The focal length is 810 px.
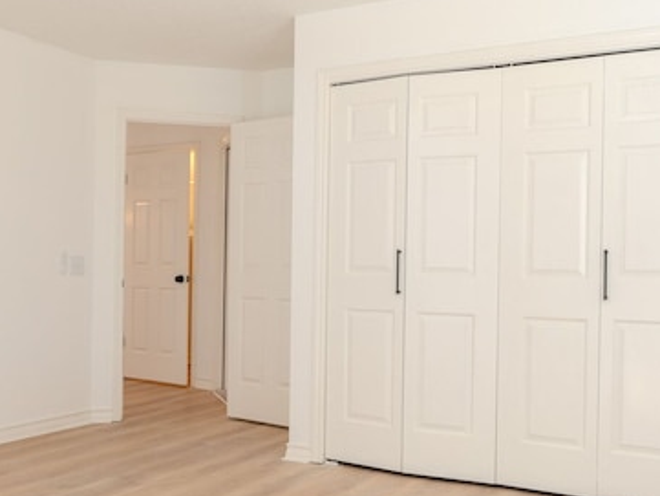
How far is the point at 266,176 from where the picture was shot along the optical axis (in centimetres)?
553

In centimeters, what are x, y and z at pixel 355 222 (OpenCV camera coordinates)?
(13, -14, 436)

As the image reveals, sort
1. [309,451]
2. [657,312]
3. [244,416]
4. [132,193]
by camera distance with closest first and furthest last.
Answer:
1. [657,312]
2. [309,451]
3. [244,416]
4. [132,193]

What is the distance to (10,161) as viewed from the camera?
4.74 metres

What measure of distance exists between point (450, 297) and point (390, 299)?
12.5 inches

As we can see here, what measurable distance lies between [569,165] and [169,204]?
13.2ft

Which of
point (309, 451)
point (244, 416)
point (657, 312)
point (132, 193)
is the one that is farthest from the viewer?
point (132, 193)

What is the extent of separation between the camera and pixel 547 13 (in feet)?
12.9

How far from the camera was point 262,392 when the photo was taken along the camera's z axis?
5.48 meters

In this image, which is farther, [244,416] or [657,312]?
[244,416]

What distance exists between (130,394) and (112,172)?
203cm

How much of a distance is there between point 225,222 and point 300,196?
7.92ft

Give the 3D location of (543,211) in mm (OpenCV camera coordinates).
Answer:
(1001, -171, 3946)

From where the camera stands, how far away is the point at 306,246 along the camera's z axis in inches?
175

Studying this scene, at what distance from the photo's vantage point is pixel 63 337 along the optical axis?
5.14m

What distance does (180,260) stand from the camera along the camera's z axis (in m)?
6.97

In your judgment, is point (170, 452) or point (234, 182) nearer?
point (170, 452)

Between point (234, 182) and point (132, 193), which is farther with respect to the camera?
point (132, 193)

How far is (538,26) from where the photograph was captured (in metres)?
3.95

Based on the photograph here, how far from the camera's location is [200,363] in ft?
22.5

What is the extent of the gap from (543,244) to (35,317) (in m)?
3.07

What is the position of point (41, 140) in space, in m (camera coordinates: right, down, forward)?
(-1.83, -0.69, 4.97)

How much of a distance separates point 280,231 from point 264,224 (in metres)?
0.14
